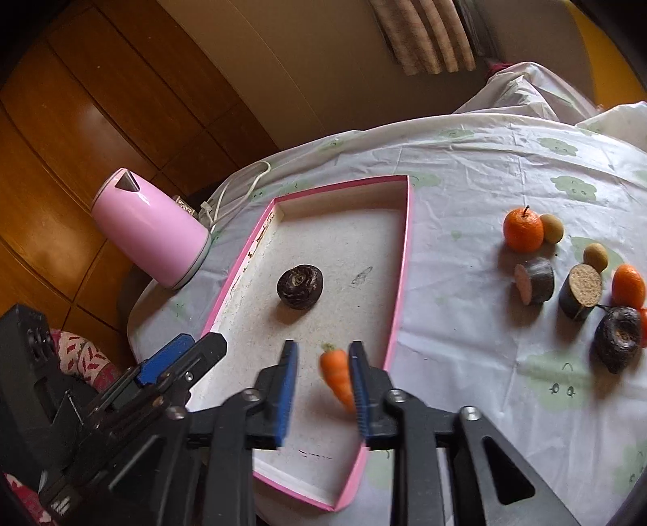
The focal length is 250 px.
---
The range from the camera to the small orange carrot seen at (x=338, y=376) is 15.1 centimeters.
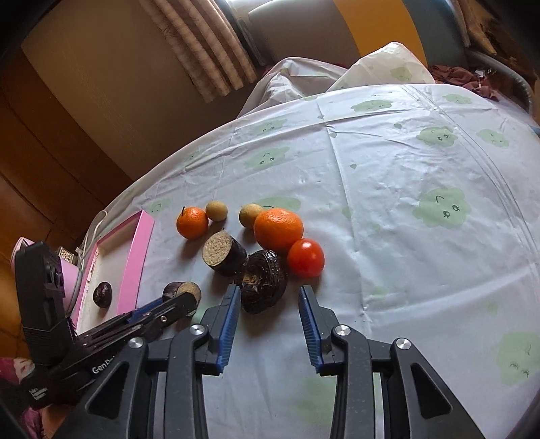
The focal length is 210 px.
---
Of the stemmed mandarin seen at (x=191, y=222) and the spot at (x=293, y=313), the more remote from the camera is the stemmed mandarin seen at (x=191, y=222).
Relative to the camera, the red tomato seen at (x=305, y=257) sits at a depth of 14.2 centimeters.
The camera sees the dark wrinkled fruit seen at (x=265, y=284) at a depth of 14.0 centimeters.
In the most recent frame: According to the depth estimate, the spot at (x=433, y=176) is 15.0 centimeters from the camera.
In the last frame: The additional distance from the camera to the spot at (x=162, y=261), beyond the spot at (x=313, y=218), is 6.0 centimeters.
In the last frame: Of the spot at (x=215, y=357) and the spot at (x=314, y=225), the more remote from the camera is the spot at (x=314, y=225).
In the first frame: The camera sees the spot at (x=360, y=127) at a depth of 118.1 centimeters.
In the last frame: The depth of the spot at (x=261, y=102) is 54.1 centimeters.
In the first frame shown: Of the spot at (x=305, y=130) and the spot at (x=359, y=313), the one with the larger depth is the spot at (x=305, y=130).
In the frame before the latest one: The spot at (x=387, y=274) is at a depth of 21.1 centimeters.
